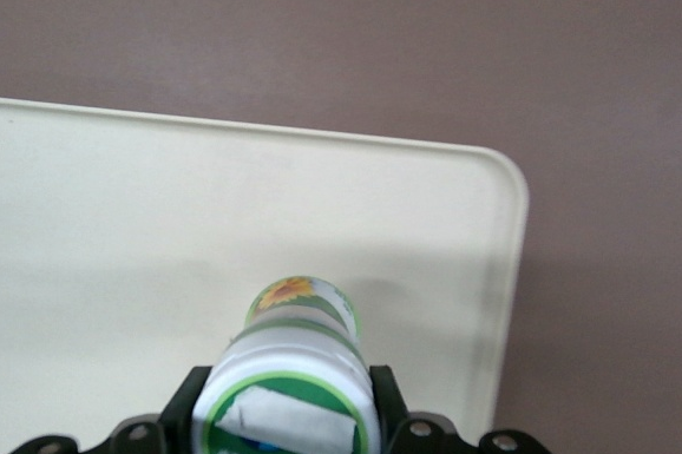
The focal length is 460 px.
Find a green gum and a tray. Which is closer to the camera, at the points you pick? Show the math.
Green gum: pixel (289, 396), depth ≈ 12.3 cm
Tray: pixel (80, 214), depth ≈ 29.7 cm
Comparison: 12.3 < 29.7
Answer: green gum
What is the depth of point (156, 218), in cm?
29.6
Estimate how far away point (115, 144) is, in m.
0.291
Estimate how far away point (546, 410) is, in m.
0.311
